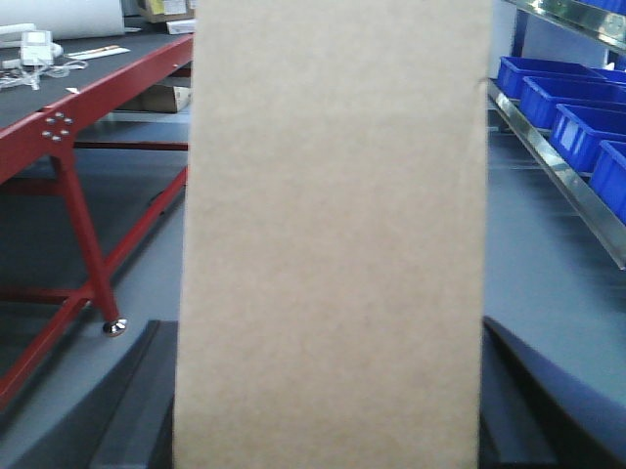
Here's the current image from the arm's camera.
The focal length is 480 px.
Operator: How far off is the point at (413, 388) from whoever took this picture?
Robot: 0.077 metres
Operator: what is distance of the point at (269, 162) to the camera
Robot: 0.078 metres
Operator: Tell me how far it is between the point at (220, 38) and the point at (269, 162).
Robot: 0.022 metres
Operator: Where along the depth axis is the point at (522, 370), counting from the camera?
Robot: 0.083 metres
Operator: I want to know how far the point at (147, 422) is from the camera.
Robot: 0.077 metres
